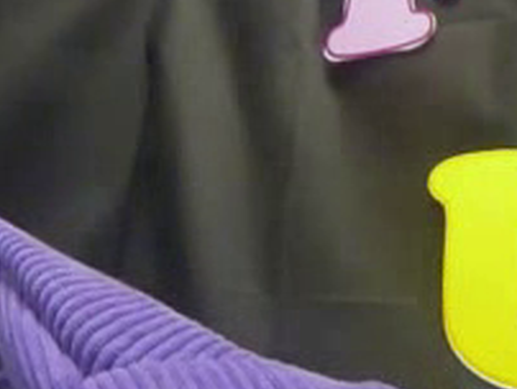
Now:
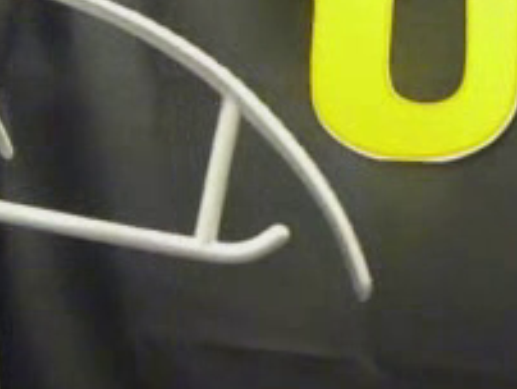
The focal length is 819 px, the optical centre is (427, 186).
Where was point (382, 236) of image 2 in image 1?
out of view
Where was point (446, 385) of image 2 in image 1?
out of view
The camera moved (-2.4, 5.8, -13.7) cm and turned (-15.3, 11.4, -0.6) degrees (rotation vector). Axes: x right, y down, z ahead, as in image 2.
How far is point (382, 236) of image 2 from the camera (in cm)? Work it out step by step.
Same point in image 1: out of view, so can't triangulate
Estimated depth ≈ 100.1 cm
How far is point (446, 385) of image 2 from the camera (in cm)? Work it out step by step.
Same point in image 1: out of view, so can't triangulate
Estimated depth ≈ 94.5 cm
